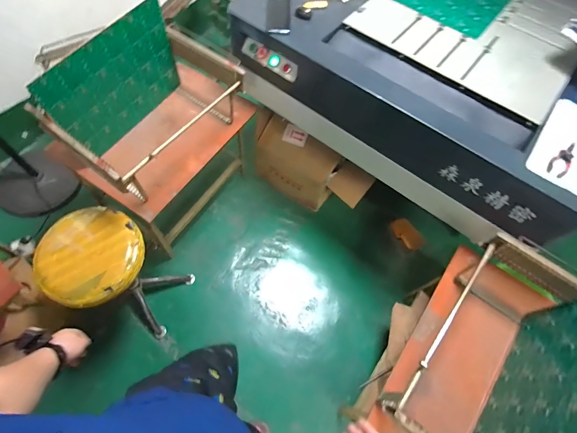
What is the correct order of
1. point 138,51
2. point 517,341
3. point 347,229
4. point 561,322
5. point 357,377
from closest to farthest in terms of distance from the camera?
point 561,322 → point 517,341 → point 138,51 → point 357,377 → point 347,229

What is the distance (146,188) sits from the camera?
106.4 centimetres

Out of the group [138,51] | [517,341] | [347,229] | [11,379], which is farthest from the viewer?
[347,229]

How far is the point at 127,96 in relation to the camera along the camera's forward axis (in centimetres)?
109.4

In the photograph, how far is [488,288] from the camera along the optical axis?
1.015 m

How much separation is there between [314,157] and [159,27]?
0.777 metres

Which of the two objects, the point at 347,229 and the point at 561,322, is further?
the point at 347,229

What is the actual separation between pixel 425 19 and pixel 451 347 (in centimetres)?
103.6

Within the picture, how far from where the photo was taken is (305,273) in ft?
5.013

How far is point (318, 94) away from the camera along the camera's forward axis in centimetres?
107.1

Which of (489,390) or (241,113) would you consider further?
(241,113)

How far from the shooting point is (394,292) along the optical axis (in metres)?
1.530

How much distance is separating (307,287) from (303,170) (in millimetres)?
558

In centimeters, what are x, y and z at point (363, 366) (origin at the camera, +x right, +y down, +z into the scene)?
(33.6, 68.0, 141.6)

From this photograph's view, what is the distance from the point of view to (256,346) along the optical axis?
4.522 feet

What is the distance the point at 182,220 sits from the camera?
144.6 centimetres

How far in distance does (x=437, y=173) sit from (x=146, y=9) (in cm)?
104.5

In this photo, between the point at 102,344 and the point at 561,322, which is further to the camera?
the point at 102,344

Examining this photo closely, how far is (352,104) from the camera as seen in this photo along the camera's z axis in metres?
1.034

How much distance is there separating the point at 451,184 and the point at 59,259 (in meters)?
1.201

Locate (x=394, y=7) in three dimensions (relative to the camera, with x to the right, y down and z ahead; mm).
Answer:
(348, -693, 1094)

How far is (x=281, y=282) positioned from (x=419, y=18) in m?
1.148

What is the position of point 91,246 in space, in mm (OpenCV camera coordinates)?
(-628, 98, 967)
